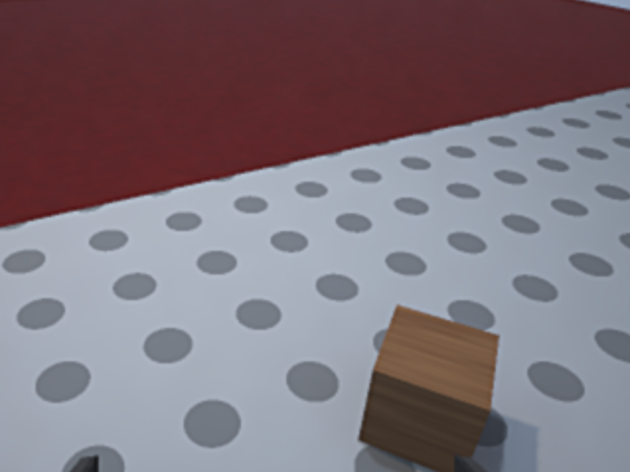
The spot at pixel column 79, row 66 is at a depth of 252.2 cm.
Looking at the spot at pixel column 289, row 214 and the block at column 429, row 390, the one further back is the spot at pixel column 289, row 214.
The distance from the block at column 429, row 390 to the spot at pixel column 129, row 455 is 11.0 cm.
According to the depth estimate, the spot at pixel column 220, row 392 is 22.9 cm from the camera.
